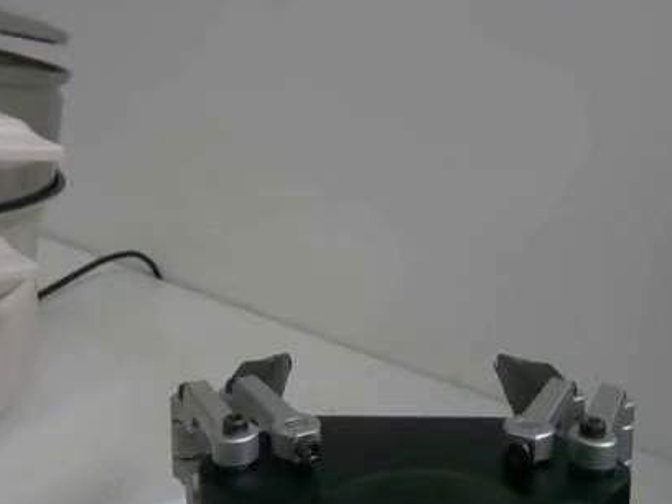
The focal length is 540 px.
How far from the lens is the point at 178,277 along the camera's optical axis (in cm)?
62.8

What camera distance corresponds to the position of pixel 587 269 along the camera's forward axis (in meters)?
0.470

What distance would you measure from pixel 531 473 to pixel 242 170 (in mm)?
482

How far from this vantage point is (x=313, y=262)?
56.5 cm

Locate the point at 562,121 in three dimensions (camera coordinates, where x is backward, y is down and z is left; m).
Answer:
(-0.454, -0.114, -0.197)

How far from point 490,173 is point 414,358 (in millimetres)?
199

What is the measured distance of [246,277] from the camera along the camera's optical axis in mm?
597

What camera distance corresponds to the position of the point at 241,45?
0.551 meters

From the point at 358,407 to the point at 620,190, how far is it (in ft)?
0.963

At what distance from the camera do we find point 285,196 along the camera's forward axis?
563 millimetres

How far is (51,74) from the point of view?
30.2cm

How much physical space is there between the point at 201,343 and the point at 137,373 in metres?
0.076

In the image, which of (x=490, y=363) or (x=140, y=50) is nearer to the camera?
(x=490, y=363)

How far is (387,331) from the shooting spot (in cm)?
55.0

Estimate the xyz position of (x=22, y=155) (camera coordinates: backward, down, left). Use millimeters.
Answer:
(-242, -42, 137)

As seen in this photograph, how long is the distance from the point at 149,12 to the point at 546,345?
1.750 feet

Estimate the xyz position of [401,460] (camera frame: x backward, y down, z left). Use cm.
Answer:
(-14.6, 5.6, -1.8)

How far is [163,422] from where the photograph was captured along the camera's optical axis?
398mm

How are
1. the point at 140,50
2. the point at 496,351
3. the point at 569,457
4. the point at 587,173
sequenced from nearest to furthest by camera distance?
the point at 569,457 < the point at 587,173 < the point at 496,351 < the point at 140,50

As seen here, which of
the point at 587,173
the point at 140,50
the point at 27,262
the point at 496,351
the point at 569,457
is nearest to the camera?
the point at 569,457

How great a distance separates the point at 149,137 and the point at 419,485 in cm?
55.9

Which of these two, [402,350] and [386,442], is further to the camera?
[402,350]
